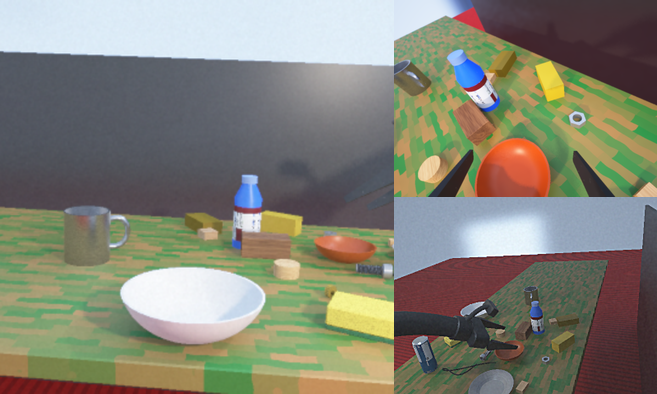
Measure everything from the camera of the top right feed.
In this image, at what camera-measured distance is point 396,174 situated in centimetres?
28.3

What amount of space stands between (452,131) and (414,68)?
0.270 m

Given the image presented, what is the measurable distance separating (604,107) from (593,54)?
1.309ft

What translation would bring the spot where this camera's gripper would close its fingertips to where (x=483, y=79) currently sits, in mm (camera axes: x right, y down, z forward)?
(-82, -95, 137)

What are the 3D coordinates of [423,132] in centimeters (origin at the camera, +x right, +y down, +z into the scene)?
(-25.0, 8.4, 34.0)

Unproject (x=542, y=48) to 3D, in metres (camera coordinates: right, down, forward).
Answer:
(0.103, -0.300, 0.828)

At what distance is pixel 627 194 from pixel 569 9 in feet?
1.943

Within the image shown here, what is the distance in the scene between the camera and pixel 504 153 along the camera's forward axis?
0.240 metres

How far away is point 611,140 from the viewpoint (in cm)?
22.3

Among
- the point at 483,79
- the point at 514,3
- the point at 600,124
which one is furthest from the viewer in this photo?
the point at 514,3

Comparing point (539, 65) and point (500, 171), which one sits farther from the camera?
point (539, 65)

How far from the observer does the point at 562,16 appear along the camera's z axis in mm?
581

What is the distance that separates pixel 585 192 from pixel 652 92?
499 mm

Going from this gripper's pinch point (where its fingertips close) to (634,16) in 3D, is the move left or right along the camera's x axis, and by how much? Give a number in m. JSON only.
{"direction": "right", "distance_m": 0.313}

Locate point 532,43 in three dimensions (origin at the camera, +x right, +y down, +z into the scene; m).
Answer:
(0.044, -0.348, 0.882)

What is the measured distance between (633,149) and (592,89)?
0.133 meters

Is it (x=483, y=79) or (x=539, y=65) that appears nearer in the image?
(x=483, y=79)

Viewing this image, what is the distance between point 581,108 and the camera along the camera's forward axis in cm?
27.4

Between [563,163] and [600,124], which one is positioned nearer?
[563,163]

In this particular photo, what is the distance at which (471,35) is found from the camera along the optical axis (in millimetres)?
680

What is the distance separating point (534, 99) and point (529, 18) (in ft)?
2.024

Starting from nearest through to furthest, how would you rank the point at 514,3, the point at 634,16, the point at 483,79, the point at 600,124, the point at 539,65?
the point at 600,124 < the point at 483,79 < the point at 539,65 < the point at 634,16 < the point at 514,3

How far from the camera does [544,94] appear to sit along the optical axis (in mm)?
321

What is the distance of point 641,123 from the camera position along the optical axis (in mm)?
228

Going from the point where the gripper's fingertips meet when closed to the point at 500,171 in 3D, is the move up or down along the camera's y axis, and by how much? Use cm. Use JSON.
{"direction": "down", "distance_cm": 6.5}

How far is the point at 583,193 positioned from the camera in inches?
7.45

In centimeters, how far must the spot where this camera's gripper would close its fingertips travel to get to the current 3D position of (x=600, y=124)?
16.9
